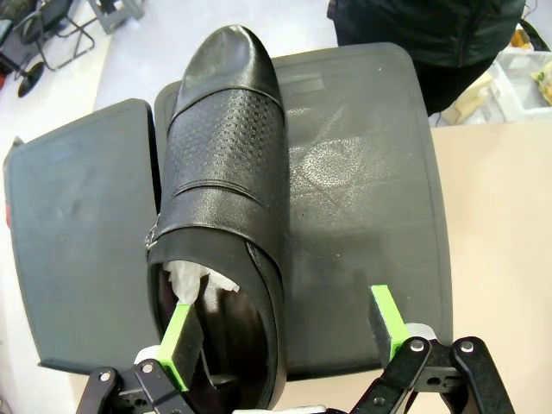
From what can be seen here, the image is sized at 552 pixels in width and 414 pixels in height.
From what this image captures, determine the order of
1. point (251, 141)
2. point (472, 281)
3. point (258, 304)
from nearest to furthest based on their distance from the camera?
point (258, 304) < point (251, 141) < point (472, 281)

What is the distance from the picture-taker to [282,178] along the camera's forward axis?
0.182 m

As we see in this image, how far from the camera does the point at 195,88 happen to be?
194 millimetres

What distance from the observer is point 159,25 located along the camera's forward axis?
1713 millimetres

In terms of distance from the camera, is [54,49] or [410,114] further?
[54,49]

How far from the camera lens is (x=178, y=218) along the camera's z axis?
0.142 meters

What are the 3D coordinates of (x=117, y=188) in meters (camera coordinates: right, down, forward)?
(-0.136, -0.020, 0.242)

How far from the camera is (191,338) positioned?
11.9 cm

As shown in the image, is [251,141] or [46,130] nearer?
[251,141]

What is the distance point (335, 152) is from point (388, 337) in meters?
0.152

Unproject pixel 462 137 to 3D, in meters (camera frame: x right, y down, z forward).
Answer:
(0.212, -0.086, 0.310)

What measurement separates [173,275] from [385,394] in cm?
12.2

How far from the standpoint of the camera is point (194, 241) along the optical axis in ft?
0.435

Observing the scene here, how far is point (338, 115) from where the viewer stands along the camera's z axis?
0.734ft

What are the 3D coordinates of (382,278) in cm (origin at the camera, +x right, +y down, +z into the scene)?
(7.8, 4.9, 22.1)

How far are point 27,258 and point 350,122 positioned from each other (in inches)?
13.78

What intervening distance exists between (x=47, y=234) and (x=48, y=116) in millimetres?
2126

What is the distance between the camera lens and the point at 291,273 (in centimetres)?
23.1

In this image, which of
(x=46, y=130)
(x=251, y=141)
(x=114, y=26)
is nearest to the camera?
(x=251, y=141)

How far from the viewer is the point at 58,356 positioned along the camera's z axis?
257 mm

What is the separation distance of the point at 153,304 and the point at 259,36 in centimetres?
171.1

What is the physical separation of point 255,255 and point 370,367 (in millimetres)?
149

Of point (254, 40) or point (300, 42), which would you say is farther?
point (300, 42)
